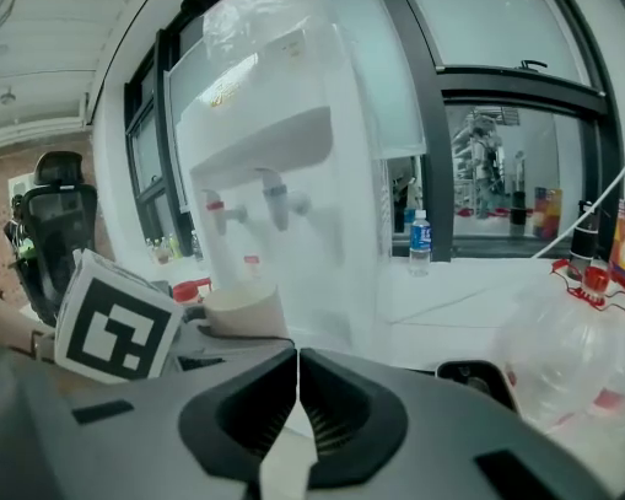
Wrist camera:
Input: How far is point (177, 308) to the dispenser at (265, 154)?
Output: 0.187 m
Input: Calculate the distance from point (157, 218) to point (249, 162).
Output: 2.093 m
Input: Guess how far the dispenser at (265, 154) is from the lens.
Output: 0.203 m
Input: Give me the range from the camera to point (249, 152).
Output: 0.205 m
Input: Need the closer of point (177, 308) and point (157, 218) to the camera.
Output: point (177, 308)
